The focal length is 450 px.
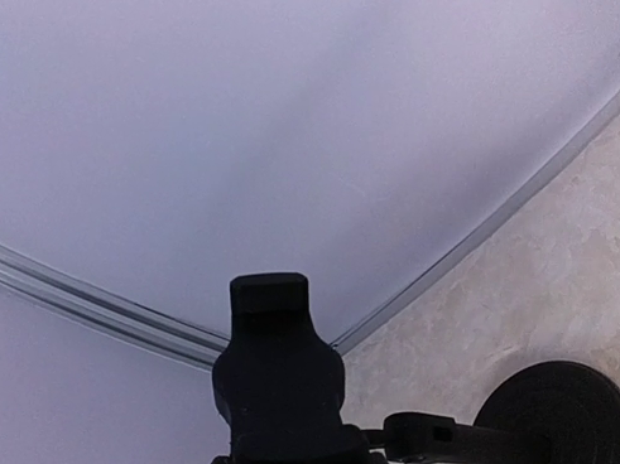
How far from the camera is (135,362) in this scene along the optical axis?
0.428m

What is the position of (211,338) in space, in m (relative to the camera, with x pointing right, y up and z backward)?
(-0.110, -0.120, -0.484)

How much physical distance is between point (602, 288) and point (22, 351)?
48.3cm

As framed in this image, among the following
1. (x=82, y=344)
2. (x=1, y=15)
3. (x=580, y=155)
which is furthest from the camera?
(x=82, y=344)

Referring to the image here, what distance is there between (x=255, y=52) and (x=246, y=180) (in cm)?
10.9

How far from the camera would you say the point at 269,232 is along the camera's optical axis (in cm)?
39.7

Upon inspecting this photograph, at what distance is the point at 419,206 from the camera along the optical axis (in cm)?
38.7

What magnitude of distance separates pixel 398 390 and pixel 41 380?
0.329 meters

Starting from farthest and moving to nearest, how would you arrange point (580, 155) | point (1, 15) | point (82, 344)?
point (82, 344), point (580, 155), point (1, 15)

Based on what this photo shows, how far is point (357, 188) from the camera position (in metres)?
0.371

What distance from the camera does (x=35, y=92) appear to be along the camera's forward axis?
11.27 inches

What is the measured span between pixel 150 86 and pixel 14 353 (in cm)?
27.5

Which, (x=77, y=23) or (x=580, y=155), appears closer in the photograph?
(x=77, y=23)

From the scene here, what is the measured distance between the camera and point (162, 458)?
1.220 ft

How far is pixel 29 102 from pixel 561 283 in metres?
0.422

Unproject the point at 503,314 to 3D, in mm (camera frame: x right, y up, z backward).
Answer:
(149, -62, -319)

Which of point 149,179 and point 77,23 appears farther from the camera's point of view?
point 149,179

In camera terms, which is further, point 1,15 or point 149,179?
point 149,179

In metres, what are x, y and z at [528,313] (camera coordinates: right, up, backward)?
(0.162, -0.058, -0.300)

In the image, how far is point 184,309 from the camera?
1.507 feet

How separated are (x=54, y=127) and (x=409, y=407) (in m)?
0.373

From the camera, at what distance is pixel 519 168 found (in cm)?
36.5

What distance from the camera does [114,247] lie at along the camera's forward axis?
39.5cm
